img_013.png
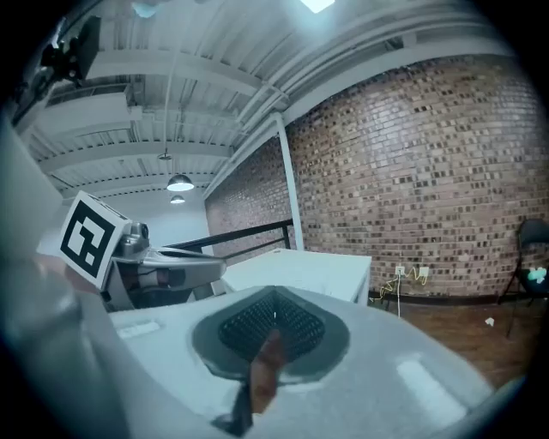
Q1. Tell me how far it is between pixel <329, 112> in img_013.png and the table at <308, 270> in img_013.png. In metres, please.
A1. 1.65 m.

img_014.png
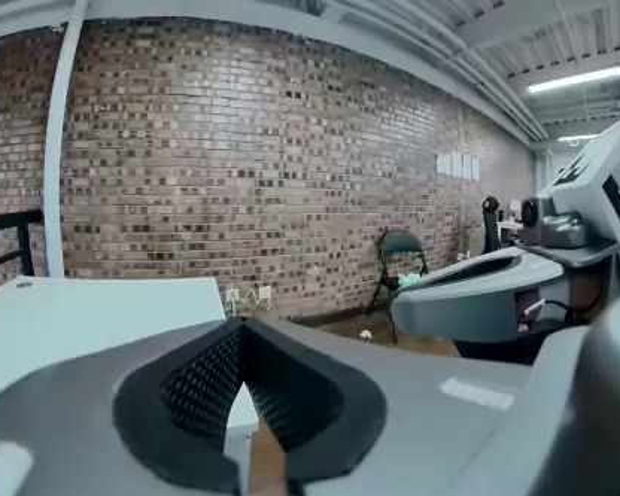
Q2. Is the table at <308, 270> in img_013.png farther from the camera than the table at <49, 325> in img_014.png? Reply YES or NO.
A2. YES.

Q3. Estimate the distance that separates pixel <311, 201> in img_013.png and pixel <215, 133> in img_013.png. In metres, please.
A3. 2.35 m.

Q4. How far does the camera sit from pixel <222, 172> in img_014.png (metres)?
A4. 1.28 m.

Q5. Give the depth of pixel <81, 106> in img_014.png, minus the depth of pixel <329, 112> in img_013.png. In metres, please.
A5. -0.46 m.

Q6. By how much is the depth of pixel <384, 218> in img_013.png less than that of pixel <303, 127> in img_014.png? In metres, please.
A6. 0.48 m.

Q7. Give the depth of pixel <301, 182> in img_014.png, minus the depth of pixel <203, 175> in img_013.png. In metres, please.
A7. -2.47 m.

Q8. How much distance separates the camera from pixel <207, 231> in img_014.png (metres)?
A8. 1.32 m.

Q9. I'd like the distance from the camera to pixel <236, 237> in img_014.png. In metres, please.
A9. 1.42 m.

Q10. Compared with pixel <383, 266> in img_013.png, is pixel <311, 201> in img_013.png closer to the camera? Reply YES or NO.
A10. NO.

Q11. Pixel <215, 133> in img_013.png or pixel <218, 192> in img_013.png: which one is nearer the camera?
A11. Pixel <215, 133> in img_013.png.

